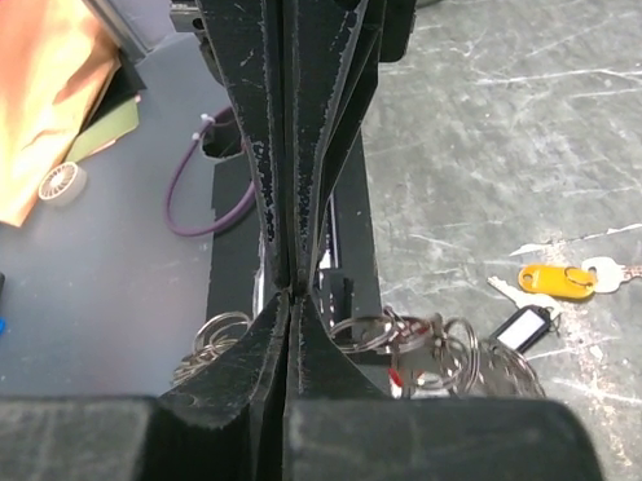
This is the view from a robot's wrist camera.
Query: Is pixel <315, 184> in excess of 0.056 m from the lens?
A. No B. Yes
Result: B
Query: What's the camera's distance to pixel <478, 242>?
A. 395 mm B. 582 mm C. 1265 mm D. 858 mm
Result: A
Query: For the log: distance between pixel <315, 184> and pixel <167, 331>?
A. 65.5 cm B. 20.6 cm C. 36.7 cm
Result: C
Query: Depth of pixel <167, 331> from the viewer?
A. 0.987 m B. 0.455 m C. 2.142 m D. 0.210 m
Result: B
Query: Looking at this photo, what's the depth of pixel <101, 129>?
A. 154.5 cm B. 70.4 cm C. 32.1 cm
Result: B
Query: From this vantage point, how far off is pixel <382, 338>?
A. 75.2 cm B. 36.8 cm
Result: B
